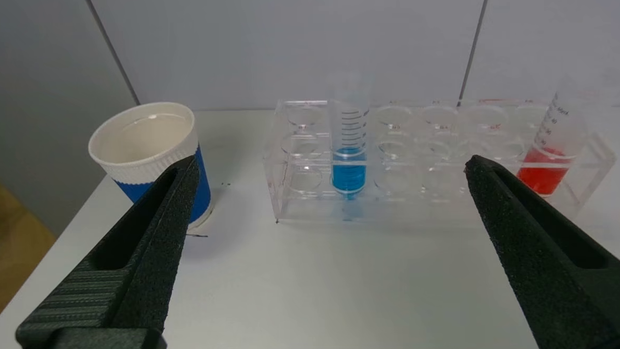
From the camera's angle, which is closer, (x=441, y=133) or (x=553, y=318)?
(x=553, y=318)

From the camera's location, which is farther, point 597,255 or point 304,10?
point 304,10

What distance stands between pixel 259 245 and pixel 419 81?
254mm

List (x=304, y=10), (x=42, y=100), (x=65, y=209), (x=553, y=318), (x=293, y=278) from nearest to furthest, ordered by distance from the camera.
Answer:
(x=553, y=318), (x=293, y=278), (x=304, y=10), (x=42, y=100), (x=65, y=209)

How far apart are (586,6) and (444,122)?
0.630 feet

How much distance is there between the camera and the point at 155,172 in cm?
25.2

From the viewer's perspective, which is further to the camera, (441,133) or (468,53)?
(468,53)

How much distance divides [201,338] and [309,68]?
0.291m

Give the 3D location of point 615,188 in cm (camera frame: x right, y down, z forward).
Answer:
(28.2, 1.3, 31.4)

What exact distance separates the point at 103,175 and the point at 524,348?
25.20 inches

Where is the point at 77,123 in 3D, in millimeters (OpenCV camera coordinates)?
(-354, -78, 507)

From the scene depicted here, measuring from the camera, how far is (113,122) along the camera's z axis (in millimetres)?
287

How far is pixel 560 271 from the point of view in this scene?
2.90 inches

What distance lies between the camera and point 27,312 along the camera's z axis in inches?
10.42

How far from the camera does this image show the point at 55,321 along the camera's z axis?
0.198ft

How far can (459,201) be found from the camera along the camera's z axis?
1.002ft

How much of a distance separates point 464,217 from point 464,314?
9.2cm

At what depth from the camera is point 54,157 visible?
23.24 inches

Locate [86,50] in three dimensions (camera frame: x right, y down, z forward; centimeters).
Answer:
(-27.1, -15.0, 40.4)

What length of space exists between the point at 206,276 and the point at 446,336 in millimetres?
186

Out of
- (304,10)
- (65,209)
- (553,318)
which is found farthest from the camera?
(65,209)

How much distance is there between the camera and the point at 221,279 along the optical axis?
0.901ft

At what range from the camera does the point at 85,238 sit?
0.318m
